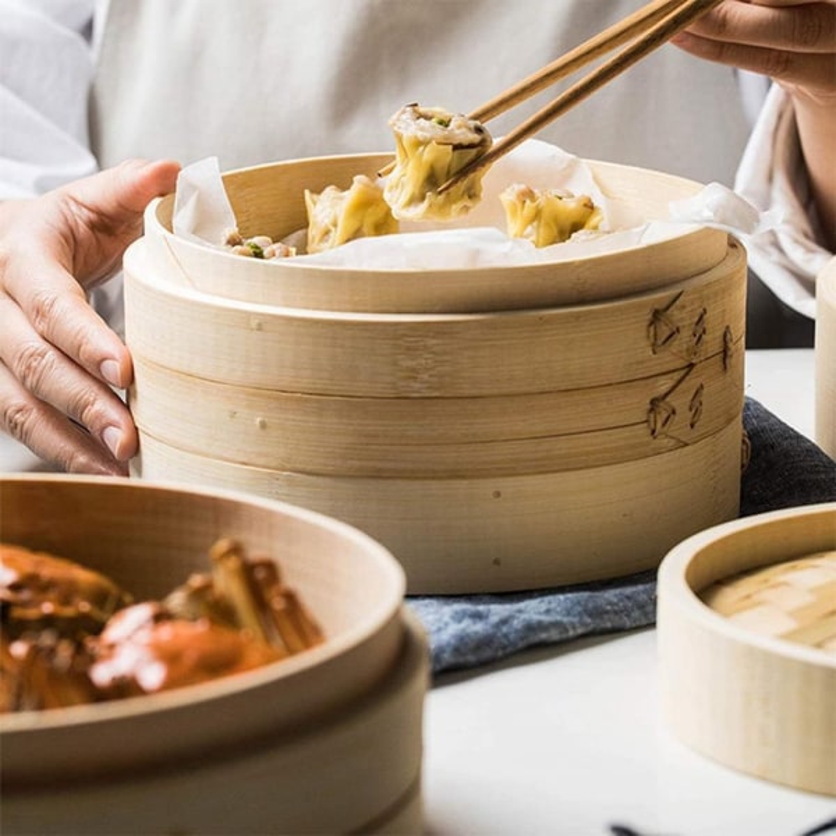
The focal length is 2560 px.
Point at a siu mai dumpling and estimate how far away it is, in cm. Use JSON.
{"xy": [434, 163], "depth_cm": 88.4}
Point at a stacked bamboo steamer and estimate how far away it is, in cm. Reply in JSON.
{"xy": [452, 389], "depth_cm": 79.1}
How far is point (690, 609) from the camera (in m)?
0.701
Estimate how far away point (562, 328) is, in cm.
79.4
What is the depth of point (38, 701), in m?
0.611
